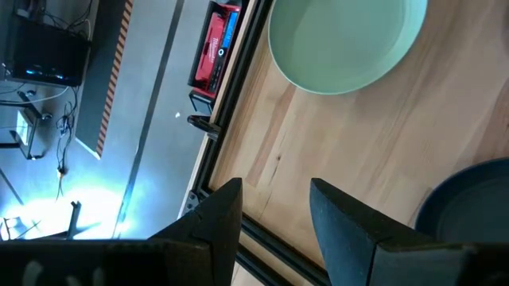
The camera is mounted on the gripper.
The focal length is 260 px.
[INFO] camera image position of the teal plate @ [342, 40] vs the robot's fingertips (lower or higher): higher
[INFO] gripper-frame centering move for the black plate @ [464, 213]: right by 22 centimetres / down by 11 centimetres
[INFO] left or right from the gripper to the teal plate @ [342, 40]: right
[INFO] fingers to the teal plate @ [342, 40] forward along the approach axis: 29 centimetres
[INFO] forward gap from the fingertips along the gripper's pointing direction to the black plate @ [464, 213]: 14 centimetres
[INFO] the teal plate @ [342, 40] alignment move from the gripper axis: right by 11 centimetres / up by 7 centimetres
